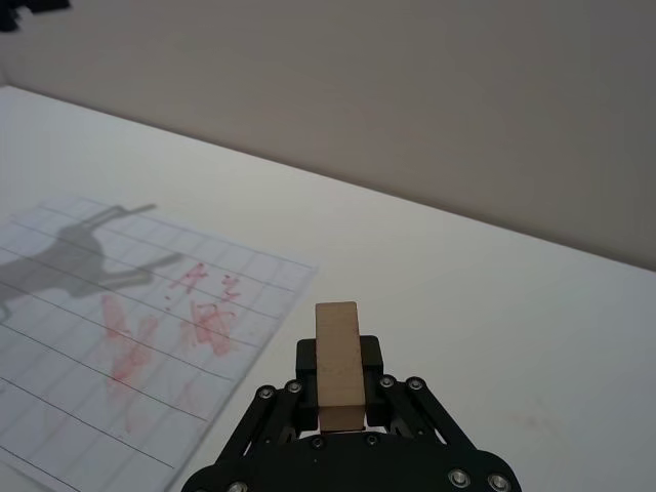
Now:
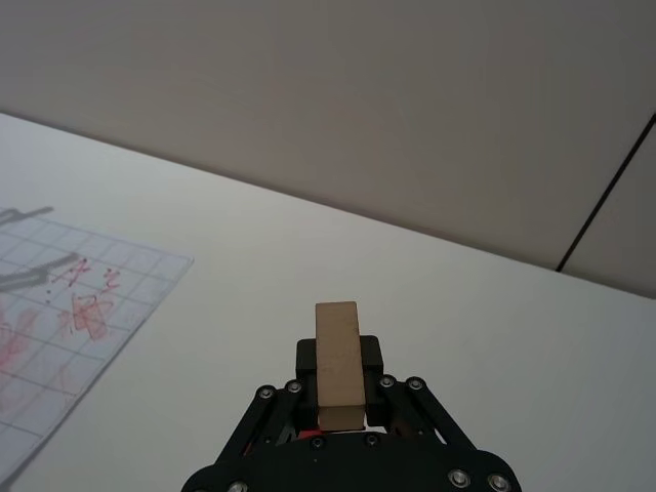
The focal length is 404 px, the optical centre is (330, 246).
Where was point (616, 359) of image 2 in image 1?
out of view
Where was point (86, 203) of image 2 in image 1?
[198, 204]
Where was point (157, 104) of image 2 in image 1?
[270, 99]
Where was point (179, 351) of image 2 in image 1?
hidden
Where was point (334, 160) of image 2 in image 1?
[470, 158]
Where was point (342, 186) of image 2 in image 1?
[475, 188]
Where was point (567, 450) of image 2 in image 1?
out of view
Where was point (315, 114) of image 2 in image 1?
[454, 105]
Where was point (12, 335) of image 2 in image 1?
[134, 345]
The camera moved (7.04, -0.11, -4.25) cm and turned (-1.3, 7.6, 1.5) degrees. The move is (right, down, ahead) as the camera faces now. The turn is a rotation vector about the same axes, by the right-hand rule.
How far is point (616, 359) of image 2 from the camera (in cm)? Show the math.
In image 1: out of view, so can't triangulate
Depth ≈ 33.4 cm
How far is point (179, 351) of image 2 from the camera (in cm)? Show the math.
In image 1: hidden, so can't triangulate
Depth ≈ 30.0 cm
